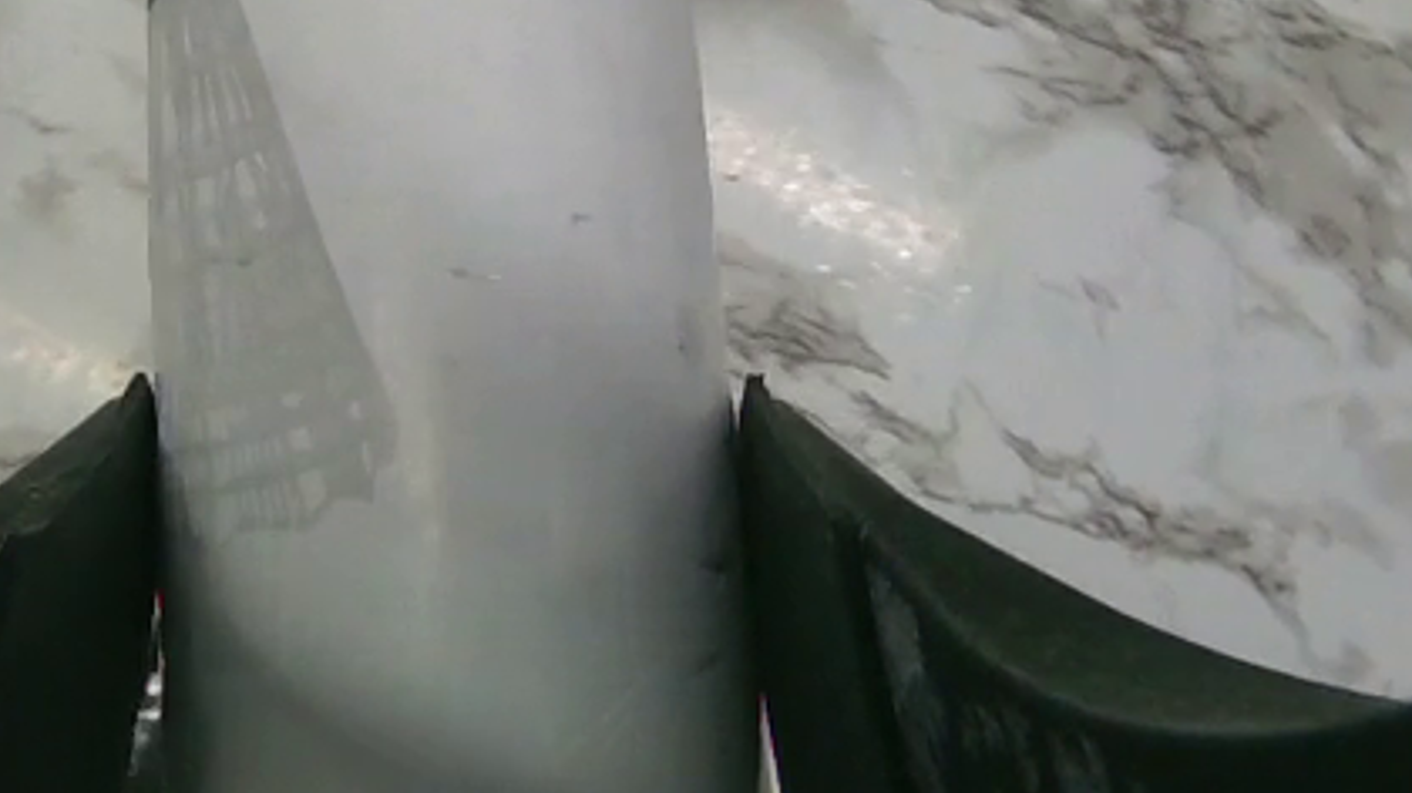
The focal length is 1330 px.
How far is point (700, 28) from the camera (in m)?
0.385
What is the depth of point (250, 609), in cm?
12.2
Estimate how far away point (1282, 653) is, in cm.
40.0
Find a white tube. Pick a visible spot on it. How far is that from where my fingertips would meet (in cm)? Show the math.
Where the fingertips would meet: pixel (456, 420), depth ≈ 14.9 cm
White tube: pixel (458, 693), depth ≈ 11.5 cm
Ahead = object depth - fingertip depth = 11.5 - 14.9 = -3.4 cm
Right of the fingertips ≈ 0.2 cm
Down from the fingertips ≈ 2.0 cm
Straight-line distance = √(ahead² + right² + down²) = √((-3.4)² + 0.2² + 2.0²) = 3.9 cm
